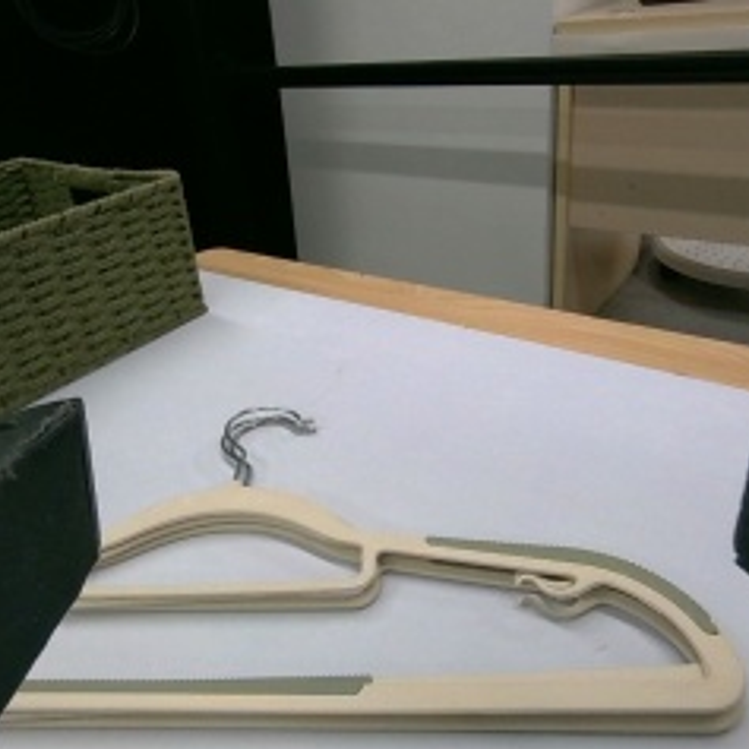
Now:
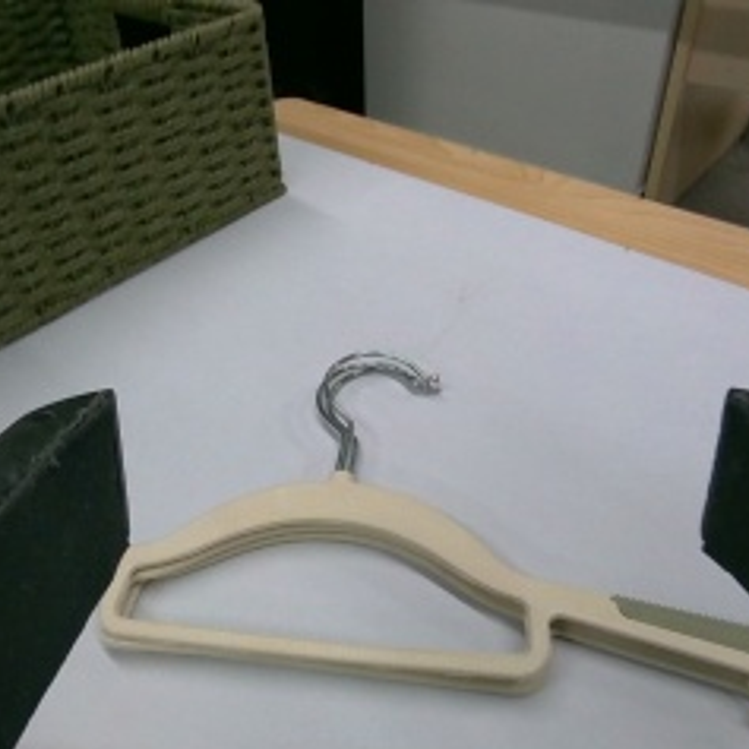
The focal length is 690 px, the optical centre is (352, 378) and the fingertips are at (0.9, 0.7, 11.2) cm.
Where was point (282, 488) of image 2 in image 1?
[188, 496]
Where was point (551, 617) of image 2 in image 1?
[377, 552]
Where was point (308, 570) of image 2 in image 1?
[209, 552]
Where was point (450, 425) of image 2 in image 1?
[324, 452]
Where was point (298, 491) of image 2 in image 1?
[200, 496]
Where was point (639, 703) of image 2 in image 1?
[440, 601]
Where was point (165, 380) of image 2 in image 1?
[105, 443]
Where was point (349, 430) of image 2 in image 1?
[243, 459]
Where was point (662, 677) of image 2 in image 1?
[461, 588]
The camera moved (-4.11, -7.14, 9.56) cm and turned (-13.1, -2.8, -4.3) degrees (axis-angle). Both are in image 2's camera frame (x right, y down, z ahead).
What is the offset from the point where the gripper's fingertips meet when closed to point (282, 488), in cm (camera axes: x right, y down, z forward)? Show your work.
Same point in image 1: (188, 496)
Lens distortion: small
Without the rotation = (188, 496) rotated by (13.1, 2.8, 4.3) degrees = (223, 326)
Disparity in y = 326 - 488 = -162 px
Pixels from centre = 326 - 378 = -52 px
Depth = (focal length * move down - pixels from centre * move ahead) / disparity = (690 * (-7.14) - (-52) * 9.56) / (-162) = (-4926.6 - (-497.12)) / (-162) = -4429.48 / (-162) = 27.3 cm
Right of the camera = (x - centre x) * depth / focal length = (282 - 352) * 27.3 / 690 = -2.8 cm
Down from the camera = (y - centre y) * depth / focal length = (488 - 378) * 27.3 / 690 = 4.4 cm
Offset = (right, down, depth) - fingertips = (-2.8, 4.4, 27.3) - (0.9, 0.7, 11.2) = (-3.7, 3.7, 16.1) cm
Between the fingers? no
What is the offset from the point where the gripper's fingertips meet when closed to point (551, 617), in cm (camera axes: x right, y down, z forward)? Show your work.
Same point in image 1: (377, 552)
Lens distortion: small
Without the rotation = (377, 552) rotated by (13.1, 2.8, 4.3) degrees = (403, 394)
Disparity in y = 394 - 617 = -223 px
Pixels from centre = 394 - 378 = 16 px
Depth = (focal length * move down - pixels from centre * move ahead) / disparity = (690 * (-7.14) - 16 * 9.56) / (-223) = (-4926.6 - 152.96) / (-223) = -5079.56 / (-223) = 22.8 cm
Right of the camera = (x - centre x) * depth / focal length = (551 - 352) * 22.8 / 690 = 6.6 cm
Down from the camera = (y - centre y) * depth / focal length = (617 - 378) * 22.8 / 690 = 7.9 cm
Offset = (right, down, depth) - fingertips = (6.6, 7.9, 22.8) - (0.9, 0.7, 11.2) = (5.7, 7.2, 11.6) cm
Between the fingers? no
